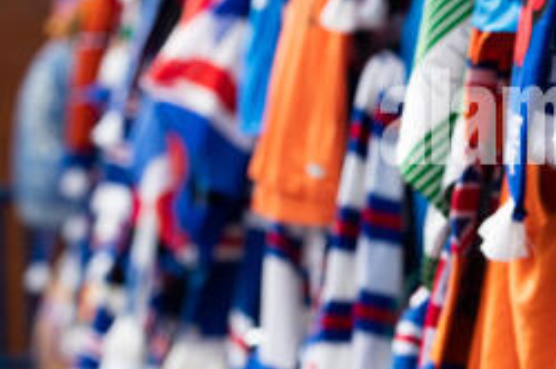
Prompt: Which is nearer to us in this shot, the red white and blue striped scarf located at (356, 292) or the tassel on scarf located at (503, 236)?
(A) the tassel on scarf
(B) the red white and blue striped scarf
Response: A

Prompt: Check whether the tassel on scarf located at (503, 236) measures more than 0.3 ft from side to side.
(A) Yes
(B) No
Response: B

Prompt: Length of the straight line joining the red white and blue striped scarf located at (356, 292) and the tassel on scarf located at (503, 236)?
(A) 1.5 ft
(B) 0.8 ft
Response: A

